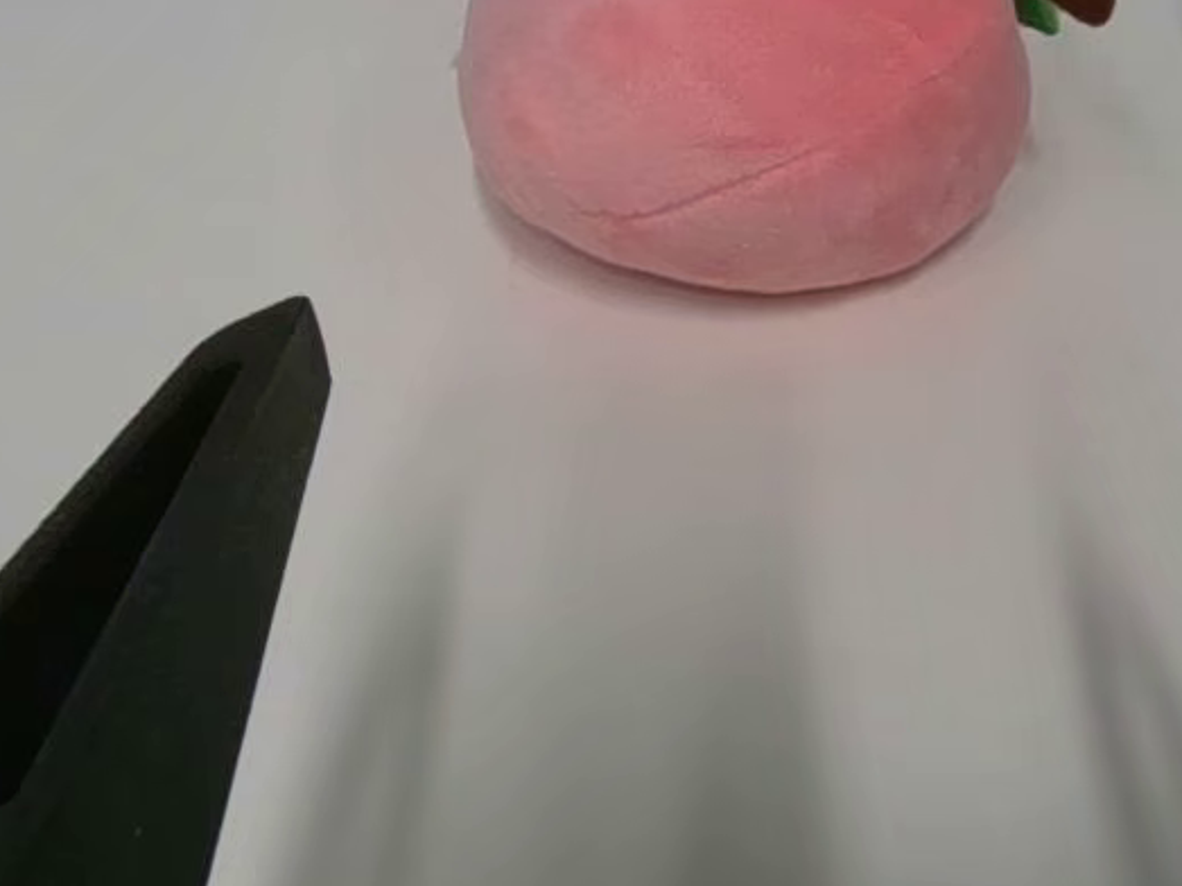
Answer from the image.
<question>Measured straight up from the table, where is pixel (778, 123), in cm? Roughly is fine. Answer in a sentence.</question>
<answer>It's 5 cm up.</answer>
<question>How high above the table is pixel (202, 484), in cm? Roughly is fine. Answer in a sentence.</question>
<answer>Its height is 11 cm.</answer>
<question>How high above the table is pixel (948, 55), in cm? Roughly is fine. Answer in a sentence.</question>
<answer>Its height is 5 cm.</answer>
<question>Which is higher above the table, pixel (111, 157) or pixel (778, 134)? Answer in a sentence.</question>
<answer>Pixel (778, 134) is higher.</answer>
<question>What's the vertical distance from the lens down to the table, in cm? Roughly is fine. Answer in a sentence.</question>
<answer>The camera is at 17 cm.</answer>
